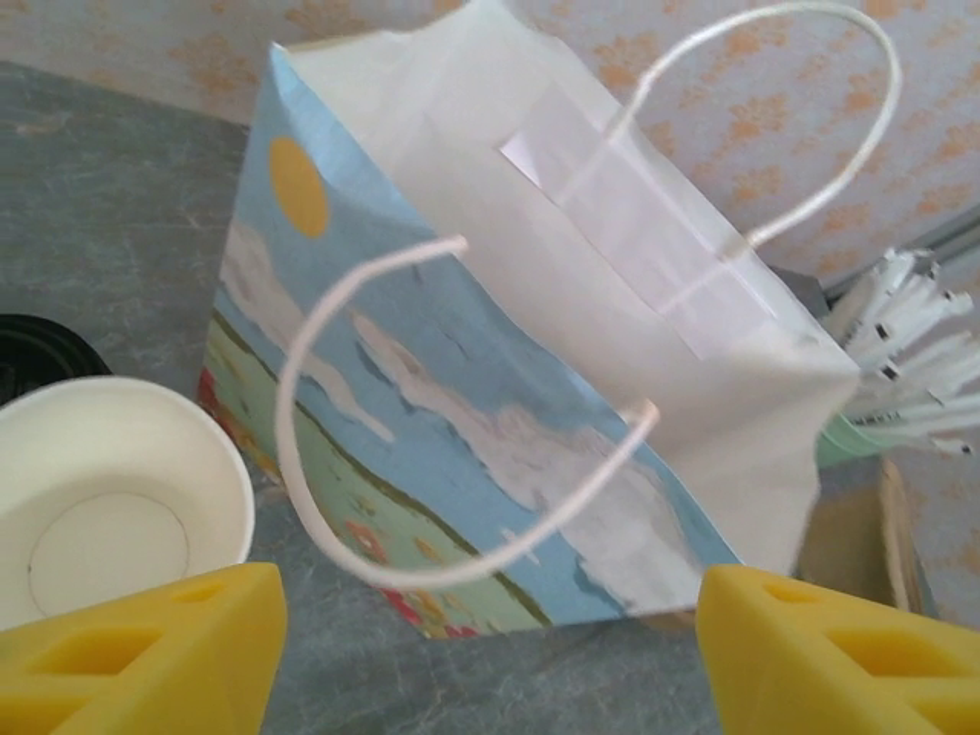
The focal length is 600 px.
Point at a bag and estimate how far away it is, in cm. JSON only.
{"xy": [444, 432], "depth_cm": 21.2}
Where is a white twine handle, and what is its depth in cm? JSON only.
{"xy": [478, 567], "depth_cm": 13.4}
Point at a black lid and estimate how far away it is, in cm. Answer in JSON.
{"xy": [42, 352], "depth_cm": 29.2}
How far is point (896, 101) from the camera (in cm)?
52.0
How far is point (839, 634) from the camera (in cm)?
6.9
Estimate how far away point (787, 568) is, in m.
0.171
